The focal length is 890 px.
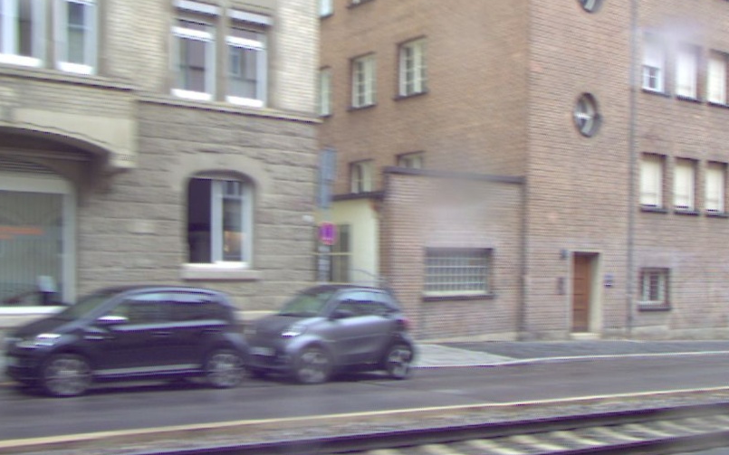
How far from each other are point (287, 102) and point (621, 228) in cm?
1210

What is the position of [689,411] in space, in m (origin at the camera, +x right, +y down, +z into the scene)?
(4.26, 2.34, 12.04)

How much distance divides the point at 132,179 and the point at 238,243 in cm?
285

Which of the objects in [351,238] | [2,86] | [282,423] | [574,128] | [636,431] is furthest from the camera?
[574,128]

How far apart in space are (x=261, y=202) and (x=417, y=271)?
491 cm

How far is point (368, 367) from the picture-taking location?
15.9 metres

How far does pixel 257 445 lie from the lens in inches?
310

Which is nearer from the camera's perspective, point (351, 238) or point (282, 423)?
point (282, 423)

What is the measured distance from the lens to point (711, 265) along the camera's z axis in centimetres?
2993

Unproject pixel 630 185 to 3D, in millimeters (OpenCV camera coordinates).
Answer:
(7747, -1132, 27171)

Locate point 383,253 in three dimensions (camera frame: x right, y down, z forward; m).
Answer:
(0.43, 0.61, 21.47)

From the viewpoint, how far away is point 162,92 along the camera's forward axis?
17539 mm

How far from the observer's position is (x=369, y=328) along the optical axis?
1473 cm

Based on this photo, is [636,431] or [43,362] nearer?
[636,431]

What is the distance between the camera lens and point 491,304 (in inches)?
931

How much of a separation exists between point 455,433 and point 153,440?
3195 mm

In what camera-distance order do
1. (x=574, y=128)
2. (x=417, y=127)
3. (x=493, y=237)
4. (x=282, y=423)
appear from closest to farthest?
(x=282, y=423)
(x=493, y=237)
(x=574, y=128)
(x=417, y=127)

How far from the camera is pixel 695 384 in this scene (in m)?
13.8

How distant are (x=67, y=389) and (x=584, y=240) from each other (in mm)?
17579

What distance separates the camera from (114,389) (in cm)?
1152

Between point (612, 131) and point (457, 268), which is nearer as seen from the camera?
point (457, 268)

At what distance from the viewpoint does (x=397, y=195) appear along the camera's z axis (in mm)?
21656

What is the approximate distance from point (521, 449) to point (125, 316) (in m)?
6.86
